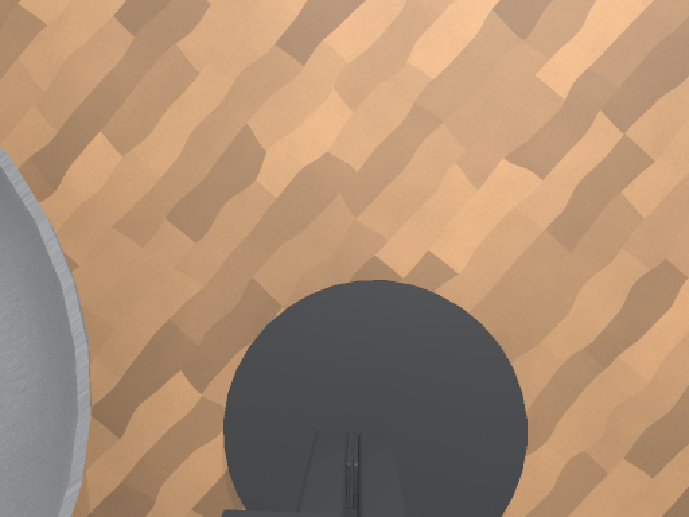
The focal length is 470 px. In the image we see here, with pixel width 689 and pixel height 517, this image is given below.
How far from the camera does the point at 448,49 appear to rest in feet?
0.49

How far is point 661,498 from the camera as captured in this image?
152mm

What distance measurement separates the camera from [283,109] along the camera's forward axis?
5.95 inches

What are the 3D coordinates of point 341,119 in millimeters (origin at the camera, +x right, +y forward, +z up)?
(-1, 151, 45)

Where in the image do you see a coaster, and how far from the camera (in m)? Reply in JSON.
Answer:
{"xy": [378, 384], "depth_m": 0.149}

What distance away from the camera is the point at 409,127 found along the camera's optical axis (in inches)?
5.93

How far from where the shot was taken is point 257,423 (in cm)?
14.9

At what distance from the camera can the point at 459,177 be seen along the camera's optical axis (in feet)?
0.49

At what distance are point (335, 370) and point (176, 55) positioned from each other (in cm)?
11.3

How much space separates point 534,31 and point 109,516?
21.0 centimetres

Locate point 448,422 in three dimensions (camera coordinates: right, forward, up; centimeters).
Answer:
(3.3, 14.9, -5.2)

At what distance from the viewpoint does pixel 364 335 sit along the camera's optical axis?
0.15m

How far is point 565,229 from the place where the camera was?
151 millimetres

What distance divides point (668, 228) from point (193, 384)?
16.2cm

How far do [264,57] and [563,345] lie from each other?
0.13 metres
